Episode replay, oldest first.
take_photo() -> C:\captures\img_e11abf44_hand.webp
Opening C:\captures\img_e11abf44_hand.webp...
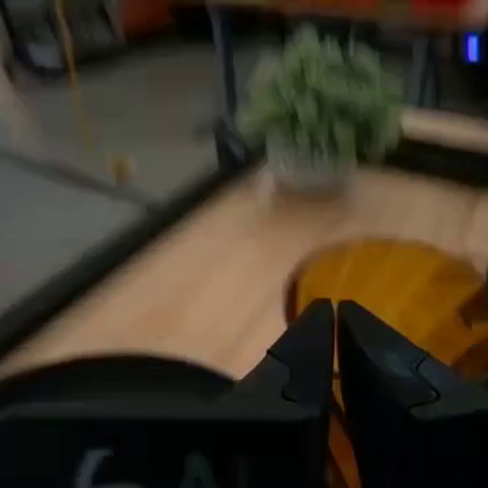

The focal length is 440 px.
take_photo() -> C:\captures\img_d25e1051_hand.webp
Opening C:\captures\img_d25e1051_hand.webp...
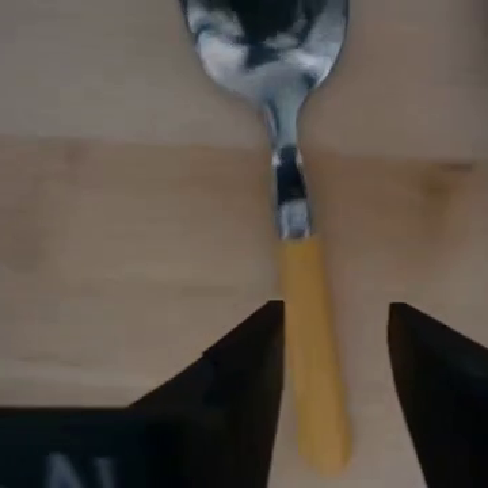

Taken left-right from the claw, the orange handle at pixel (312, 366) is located 0.7cm to the left.
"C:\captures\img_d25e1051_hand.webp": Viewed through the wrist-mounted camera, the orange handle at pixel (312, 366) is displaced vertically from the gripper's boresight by 3.7cm down.
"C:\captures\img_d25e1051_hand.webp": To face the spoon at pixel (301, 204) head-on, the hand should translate 1.0cm to the left and 2.2cm up.
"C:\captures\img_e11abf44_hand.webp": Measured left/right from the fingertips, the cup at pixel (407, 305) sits 3.4cm to the right.
